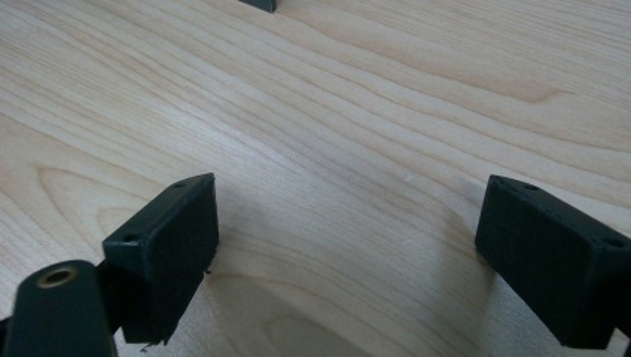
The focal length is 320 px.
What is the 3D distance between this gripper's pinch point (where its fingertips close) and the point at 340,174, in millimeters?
8

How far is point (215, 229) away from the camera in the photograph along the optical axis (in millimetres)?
94

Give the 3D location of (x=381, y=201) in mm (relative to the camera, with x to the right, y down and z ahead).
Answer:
(22, 8, 108)

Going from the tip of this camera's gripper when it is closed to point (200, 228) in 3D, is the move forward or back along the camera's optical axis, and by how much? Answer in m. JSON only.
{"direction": "back", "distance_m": 0.033}

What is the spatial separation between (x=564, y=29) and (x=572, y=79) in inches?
1.24

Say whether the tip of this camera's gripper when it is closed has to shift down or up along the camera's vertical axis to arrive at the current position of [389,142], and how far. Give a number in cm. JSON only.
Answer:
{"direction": "up", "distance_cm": 2.0}

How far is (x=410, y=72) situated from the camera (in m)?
0.134

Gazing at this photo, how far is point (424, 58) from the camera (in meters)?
0.137

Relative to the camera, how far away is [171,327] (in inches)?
2.66

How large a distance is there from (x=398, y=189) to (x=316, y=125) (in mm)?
39

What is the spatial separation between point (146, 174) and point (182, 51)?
0.201 ft

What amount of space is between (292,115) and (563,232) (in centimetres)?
9.1

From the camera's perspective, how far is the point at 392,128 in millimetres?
121

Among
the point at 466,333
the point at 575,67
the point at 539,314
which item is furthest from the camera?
the point at 575,67

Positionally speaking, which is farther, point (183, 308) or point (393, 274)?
point (393, 274)

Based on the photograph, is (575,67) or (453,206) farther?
(575,67)

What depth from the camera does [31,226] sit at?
106mm

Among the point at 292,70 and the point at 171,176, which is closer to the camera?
the point at 171,176

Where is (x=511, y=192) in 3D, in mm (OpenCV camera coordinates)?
(47, 3, 77)

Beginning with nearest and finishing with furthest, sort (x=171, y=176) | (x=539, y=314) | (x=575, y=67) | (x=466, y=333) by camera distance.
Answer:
(x=539, y=314) → (x=466, y=333) → (x=171, y=176) → (x=575, y=67)

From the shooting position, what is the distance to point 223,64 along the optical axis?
0.137 m

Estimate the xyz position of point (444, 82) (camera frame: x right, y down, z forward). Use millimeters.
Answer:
(53, -39, 131)

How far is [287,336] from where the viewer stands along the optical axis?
0.090 metres

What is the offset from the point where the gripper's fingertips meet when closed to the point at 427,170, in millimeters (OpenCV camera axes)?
(31, -9, 1)

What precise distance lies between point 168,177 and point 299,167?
46 mm

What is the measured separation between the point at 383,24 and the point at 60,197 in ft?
0.481

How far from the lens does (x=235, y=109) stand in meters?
0.126
